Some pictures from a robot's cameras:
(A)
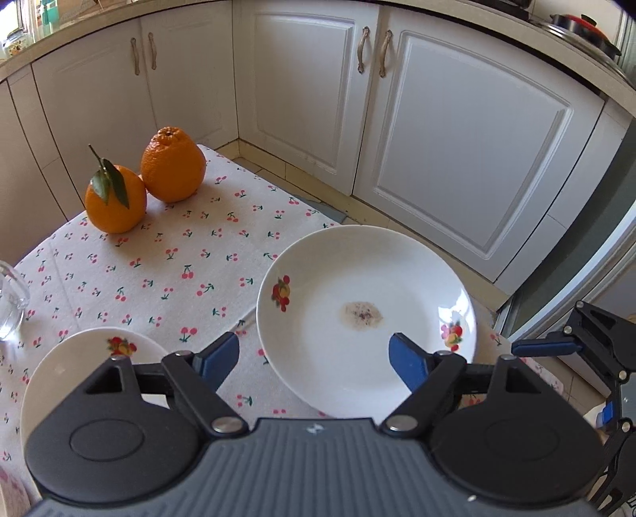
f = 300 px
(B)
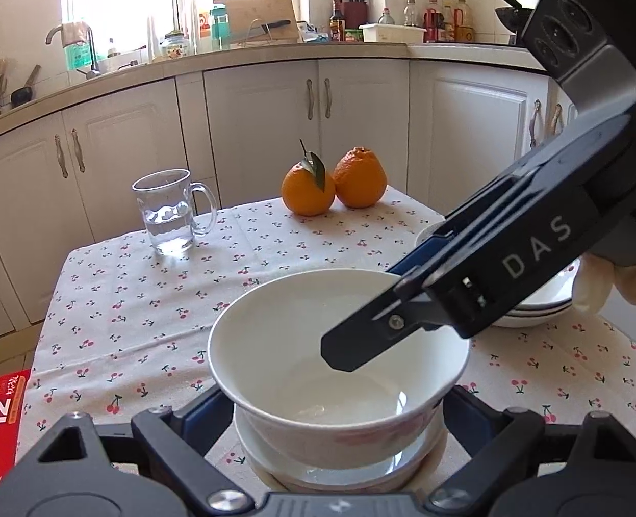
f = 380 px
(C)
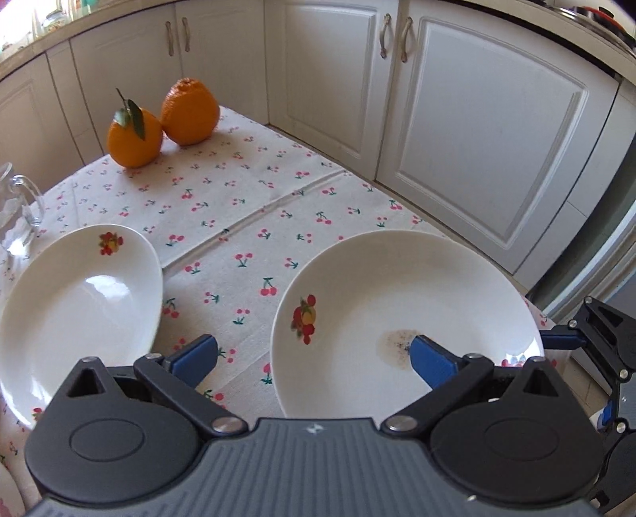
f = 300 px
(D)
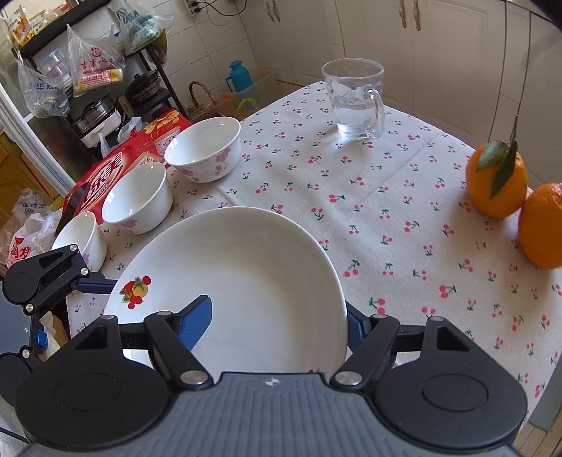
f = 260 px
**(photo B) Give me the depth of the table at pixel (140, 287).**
approx. 42.1 centimetres

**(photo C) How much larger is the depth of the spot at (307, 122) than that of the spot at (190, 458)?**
approx. 107.1 centimetres

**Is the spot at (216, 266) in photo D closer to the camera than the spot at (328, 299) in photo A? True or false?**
true

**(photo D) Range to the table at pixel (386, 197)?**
approx. 26.4 centimetres

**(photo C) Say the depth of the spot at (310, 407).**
approx. 14.9 centimetres

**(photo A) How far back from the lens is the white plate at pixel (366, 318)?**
approx. 25.3 centimetres

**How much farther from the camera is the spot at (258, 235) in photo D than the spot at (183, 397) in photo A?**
8.8 centimetres

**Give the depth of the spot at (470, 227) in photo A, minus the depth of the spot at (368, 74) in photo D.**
52.5 centimetres

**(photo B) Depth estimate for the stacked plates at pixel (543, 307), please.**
approx. 27.7 centimetres

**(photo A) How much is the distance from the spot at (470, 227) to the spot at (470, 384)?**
approx. 84.3 centimetres

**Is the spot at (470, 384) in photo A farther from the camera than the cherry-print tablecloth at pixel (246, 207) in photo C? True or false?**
false

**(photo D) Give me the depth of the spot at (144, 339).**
approx. 8.4 centimetres

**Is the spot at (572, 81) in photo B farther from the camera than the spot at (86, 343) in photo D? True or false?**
true

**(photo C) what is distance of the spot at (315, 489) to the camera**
approx. 4.1 centimetres

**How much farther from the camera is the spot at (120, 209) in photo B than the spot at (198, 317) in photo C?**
91.9 centimetres

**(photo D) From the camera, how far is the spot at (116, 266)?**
approx. 31.3 centimetres

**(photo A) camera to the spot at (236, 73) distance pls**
approx. 100.1 centimetres

